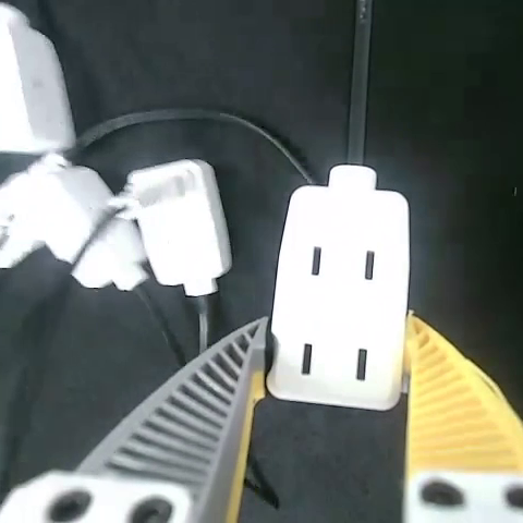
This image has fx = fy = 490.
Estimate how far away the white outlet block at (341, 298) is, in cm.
12.8
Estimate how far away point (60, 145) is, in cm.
20.5
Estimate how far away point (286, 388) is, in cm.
12.1
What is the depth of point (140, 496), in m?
0.073
